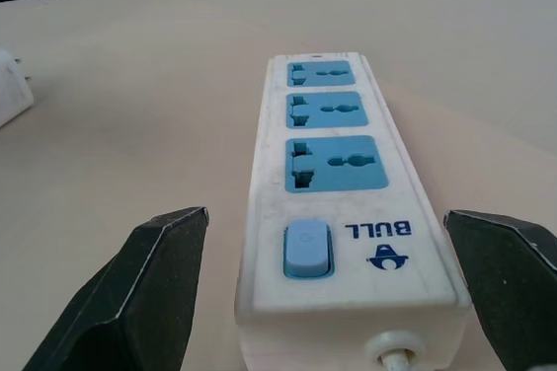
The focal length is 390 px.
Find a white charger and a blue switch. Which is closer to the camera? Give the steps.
White charger: pixel (2, 94), depth ~ 24.5 cm
Blue switch: pixel (308, 246), depth ~ 10.1 cm
Compare the depths: 10.1 < 24.5
Closer to the camera: blue switch
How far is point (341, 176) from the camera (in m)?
0.133
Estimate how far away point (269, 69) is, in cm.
21.5
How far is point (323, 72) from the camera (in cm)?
20.9
